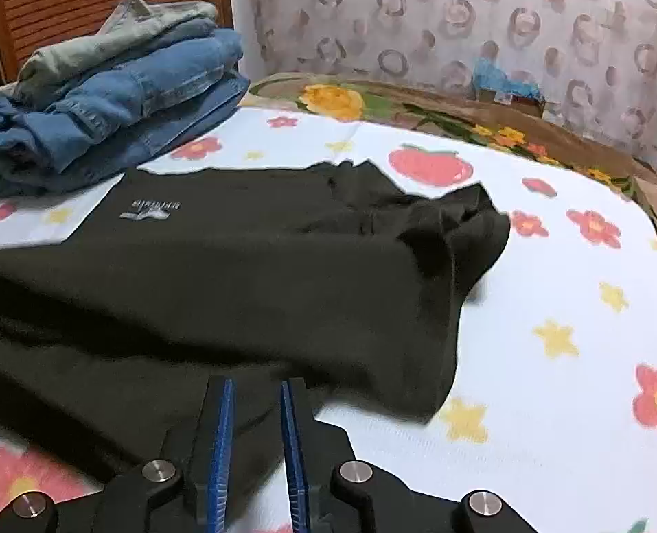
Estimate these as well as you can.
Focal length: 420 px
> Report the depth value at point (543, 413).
Around 185 millimetres.
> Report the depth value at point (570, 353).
Around 215 millimetres.
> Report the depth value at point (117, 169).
Around 358 millimetres.
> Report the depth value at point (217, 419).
Around 92 millimetres.
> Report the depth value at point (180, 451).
Around 80 millimetres.
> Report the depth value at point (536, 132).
Around 1136 millimetres.
